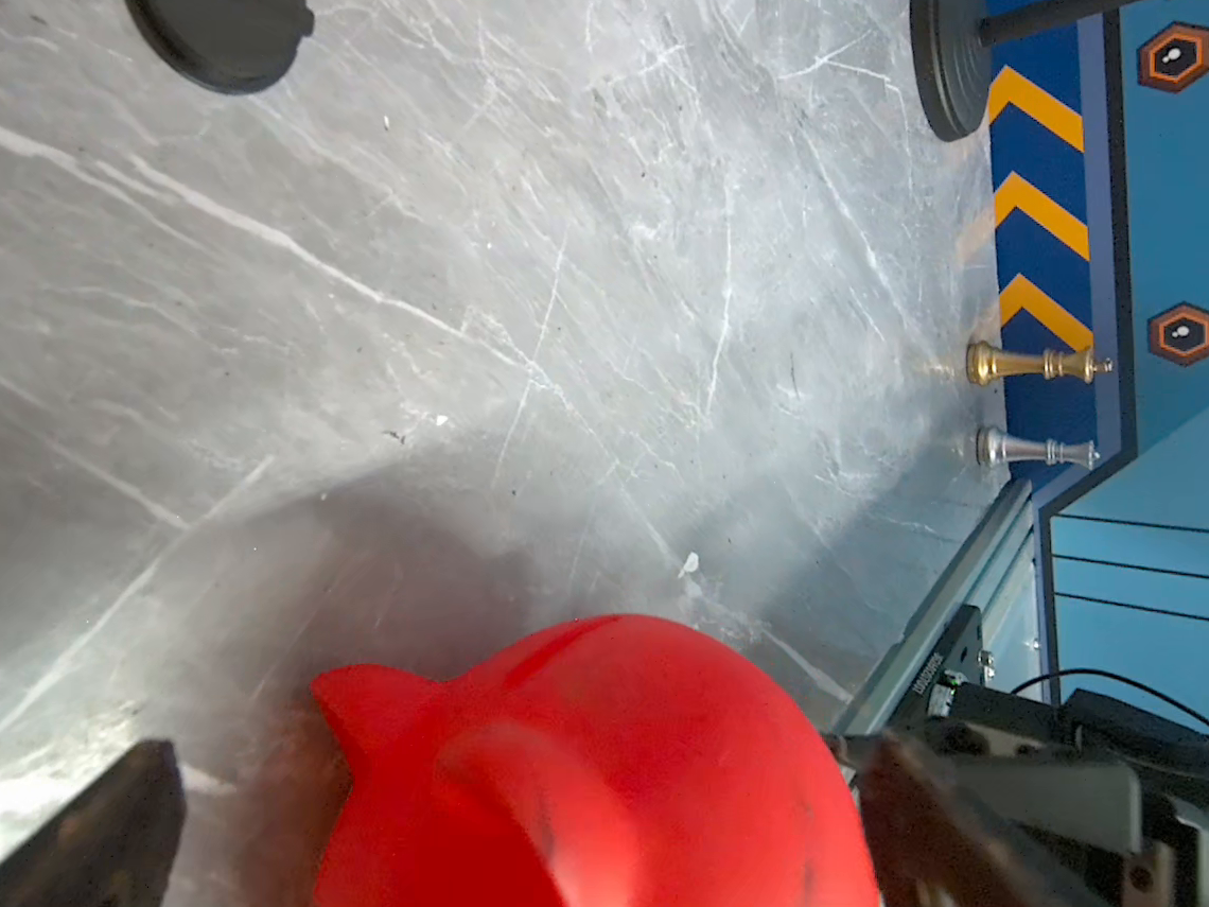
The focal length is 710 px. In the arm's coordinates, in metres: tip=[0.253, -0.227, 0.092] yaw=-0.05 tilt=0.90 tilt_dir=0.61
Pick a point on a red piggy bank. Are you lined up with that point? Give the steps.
Red piggy bank: pixel (596, 851)
Going straight down, the gripper lands at: (264, 637)
Gap right in the image: about 0.014 m
Gap up in the image: about -0.015 m
Image right, in the arm's axes = (cos(yaw), sin(yaw)) = (cos(-0.05), sin(-0.05)) = (0.999, -0.050)
Image up, in the arm's axes = (-sin(yaw), cos(yaw)) = (0.050, 0.999)
Move = gap right * image right + gap up * image up = 0.014 * (0.999, -0.050) + (-0.015) * (0.050, 0.999) = (0.013, -0.016) m
Target = tip + move = (0.253, -0.227) + (0.013, -0.016) = (0.266, -0.243) m
Length of the move = sqrt(0.013^2 + (-0.016)^2) = 0.021 m
Lined up (within 0.02 m)? 0.021 >= 0.02, so no
